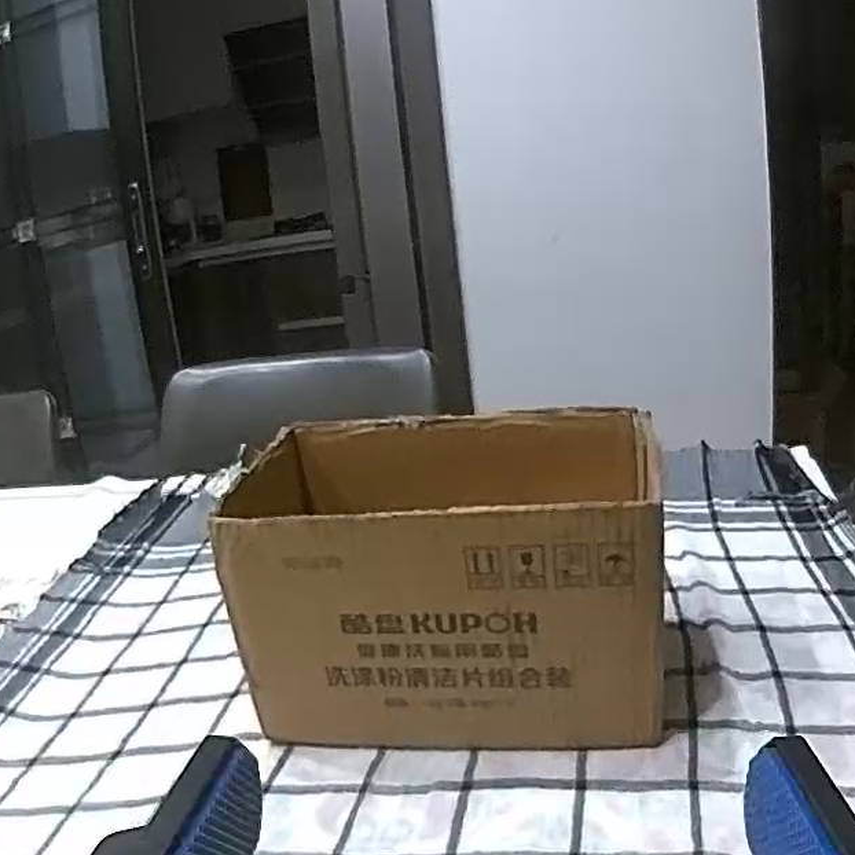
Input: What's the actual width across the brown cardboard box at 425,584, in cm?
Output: The brown cardboard box at 425,584: about 22.8 centimetres.
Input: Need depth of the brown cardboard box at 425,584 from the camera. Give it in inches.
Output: The brown cardboard box at 425,584 sits about 16.5 inches away.
